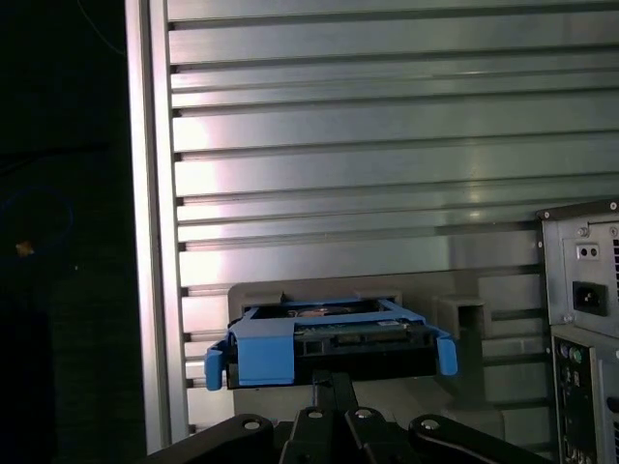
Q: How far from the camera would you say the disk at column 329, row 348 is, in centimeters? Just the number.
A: 18.1
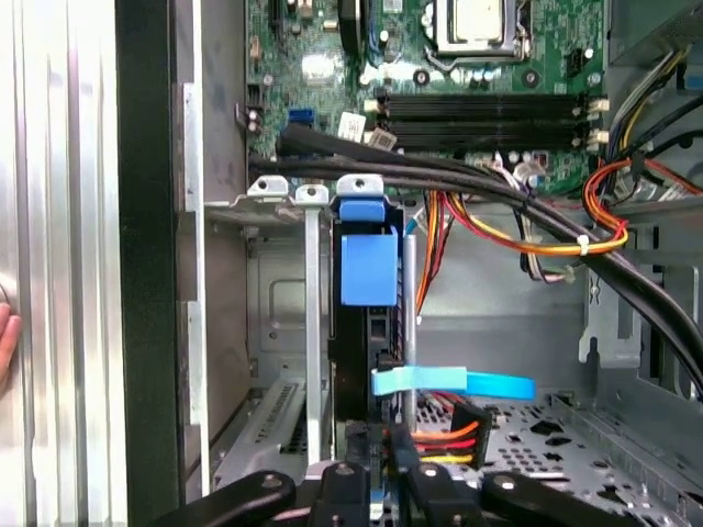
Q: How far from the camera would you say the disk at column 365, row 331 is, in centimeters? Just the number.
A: 16.9
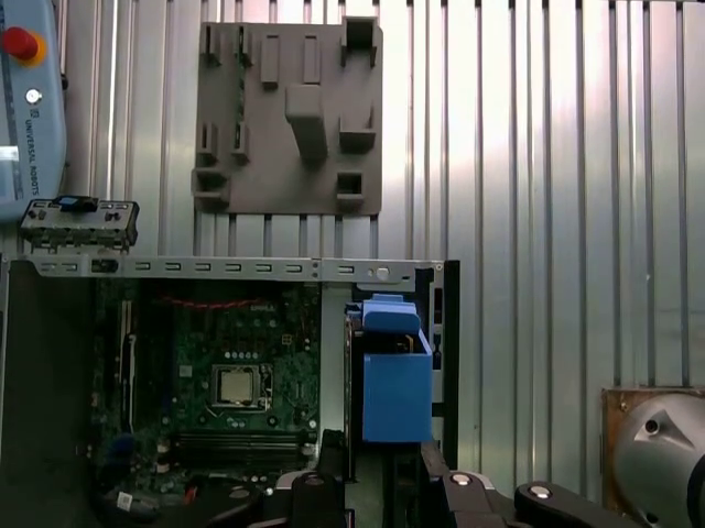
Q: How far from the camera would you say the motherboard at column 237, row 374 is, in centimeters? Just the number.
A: 46.1
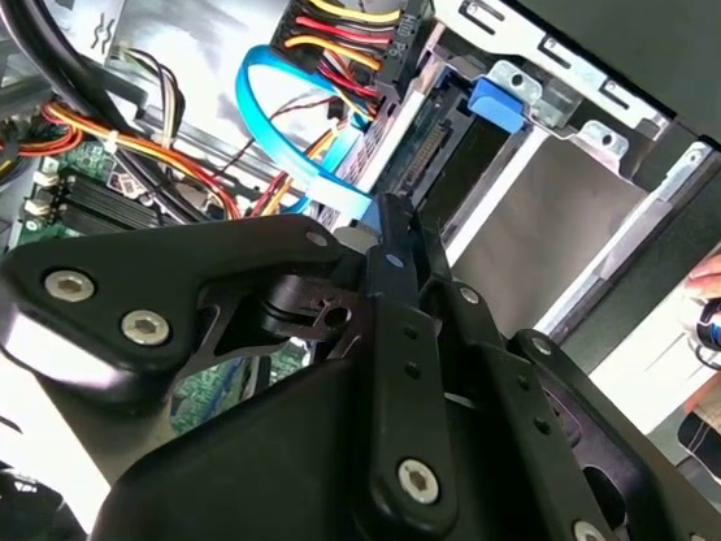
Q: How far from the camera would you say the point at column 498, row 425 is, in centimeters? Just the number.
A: 8.5
